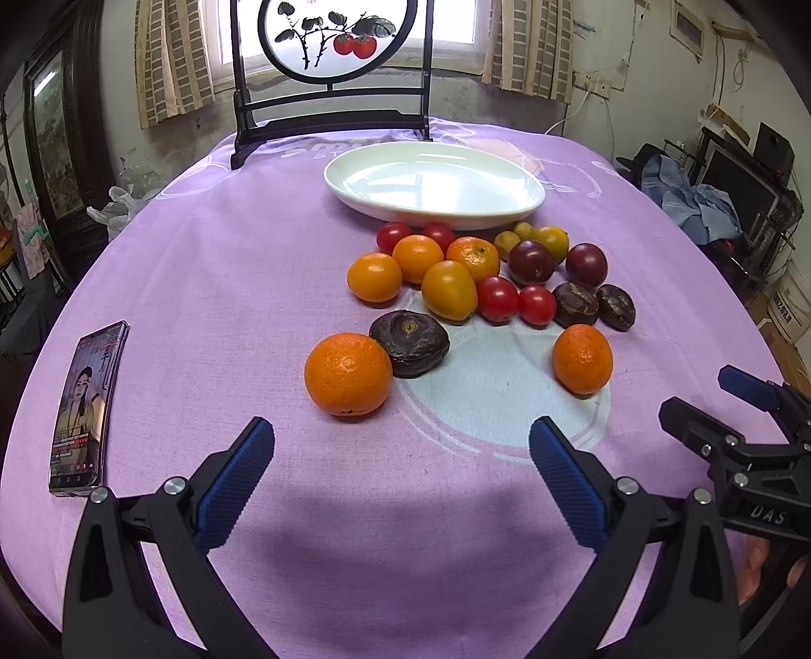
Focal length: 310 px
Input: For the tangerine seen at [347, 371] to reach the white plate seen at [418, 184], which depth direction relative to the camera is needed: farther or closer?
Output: farther
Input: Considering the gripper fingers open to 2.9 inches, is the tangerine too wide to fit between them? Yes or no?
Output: no
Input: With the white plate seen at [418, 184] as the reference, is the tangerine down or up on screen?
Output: down
